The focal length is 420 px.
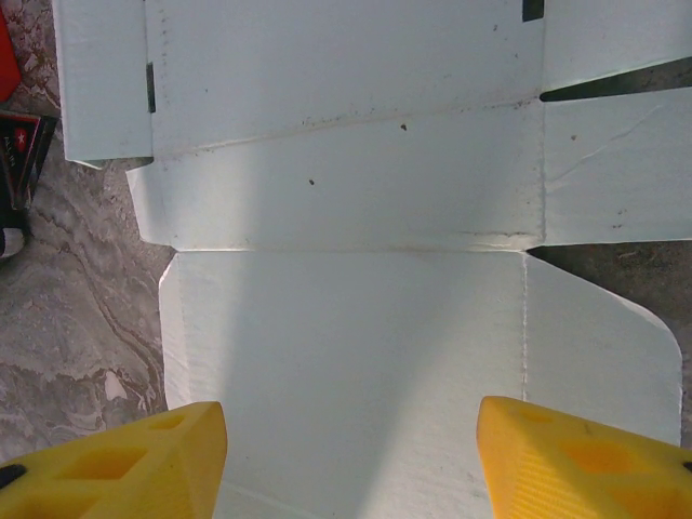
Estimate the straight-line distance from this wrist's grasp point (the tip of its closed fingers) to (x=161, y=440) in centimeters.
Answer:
3.9

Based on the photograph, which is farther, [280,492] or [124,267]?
[124,267]

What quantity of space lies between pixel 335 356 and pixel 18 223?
0.245 m

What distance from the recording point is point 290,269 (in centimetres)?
16.8

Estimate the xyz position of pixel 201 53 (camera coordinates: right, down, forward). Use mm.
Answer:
(-61, -87, 176)

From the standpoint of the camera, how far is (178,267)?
0.657 feet

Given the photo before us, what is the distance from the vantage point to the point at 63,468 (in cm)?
6.5

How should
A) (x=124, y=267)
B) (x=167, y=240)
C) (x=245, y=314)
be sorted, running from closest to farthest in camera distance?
(x=245, y=314), (x=167, y=240), (x=124, y=267)

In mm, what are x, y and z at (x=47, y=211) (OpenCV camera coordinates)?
(-191, -31, 266)

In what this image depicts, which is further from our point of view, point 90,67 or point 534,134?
point 90,67

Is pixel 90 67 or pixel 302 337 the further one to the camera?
pixel 90 67

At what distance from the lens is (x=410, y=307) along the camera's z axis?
0.144 m

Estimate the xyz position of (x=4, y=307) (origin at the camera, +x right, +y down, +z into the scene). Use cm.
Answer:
(-25.7, 3.6, 31.3)

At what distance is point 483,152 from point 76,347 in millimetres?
268

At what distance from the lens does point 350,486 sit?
165mm

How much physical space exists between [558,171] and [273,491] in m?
0.173

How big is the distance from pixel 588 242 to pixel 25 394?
37.7 centimetres

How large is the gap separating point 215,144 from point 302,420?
11.8cm

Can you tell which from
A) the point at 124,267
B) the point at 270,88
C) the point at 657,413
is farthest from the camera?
the point at 124,267

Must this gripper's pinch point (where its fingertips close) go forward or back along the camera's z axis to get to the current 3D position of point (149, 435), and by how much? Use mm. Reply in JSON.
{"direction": "back", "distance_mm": 19}

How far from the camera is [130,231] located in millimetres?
223

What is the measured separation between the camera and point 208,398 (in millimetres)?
202

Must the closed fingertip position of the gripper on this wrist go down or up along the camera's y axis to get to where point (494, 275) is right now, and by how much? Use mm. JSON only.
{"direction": "up", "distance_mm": 31}

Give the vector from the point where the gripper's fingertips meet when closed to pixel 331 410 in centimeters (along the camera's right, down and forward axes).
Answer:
(-0.7, 2.4, 7.3)

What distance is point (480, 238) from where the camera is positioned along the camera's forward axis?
130mm

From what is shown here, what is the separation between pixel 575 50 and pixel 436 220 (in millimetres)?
59

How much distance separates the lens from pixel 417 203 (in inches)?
5.48
